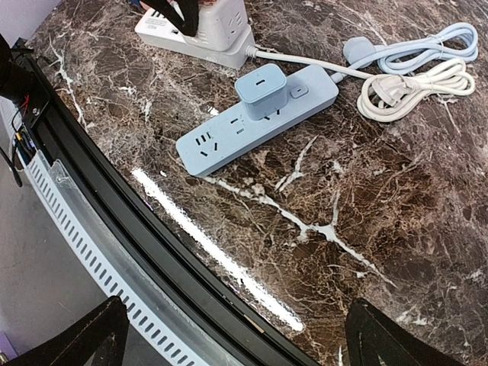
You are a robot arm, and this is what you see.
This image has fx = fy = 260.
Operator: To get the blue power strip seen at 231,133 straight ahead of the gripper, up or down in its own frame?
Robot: The gripper should go up.
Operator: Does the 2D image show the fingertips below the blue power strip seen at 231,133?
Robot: Yes.
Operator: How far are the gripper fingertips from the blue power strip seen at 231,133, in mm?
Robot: 186 mm in a straight line.
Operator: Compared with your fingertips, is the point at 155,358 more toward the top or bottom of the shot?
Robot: The point at 155,358 is nearer the bottom of the shot than the fingertips.
